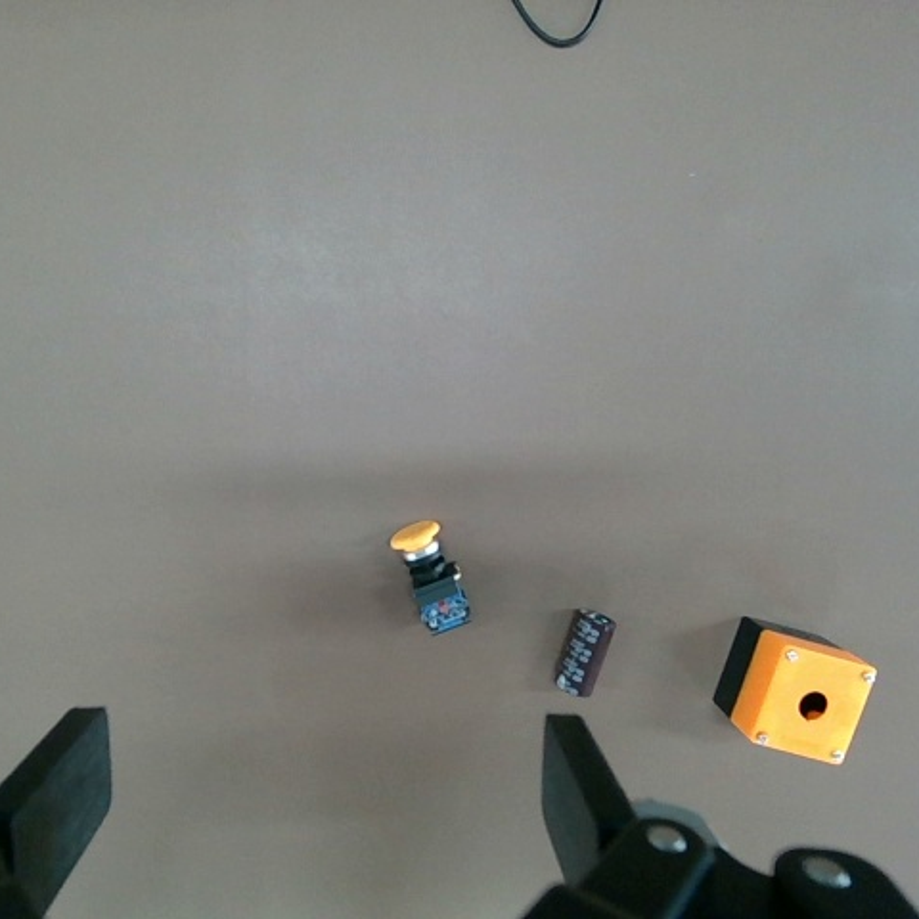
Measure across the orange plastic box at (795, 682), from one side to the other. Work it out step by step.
Actual size ≈ 8.4 cm
Edges: (773, 750), (811, 639)
Size in pixels = √((811 - 773)² + (750 - 639)²) = 117 px
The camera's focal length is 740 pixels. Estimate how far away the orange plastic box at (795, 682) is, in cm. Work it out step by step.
Distance from the camera = focal length × actual size / size in pixels = 740 × 8.4 / 117 = 53.1 cm
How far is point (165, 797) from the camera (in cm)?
60.3
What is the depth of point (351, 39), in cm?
52.2
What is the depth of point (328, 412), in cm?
55.9
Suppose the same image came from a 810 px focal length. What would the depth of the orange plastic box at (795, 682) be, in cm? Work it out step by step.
Distance from the camera = focal length × actual size / size in pixels = 810 × 8.4 / 117 = 58.2 cm
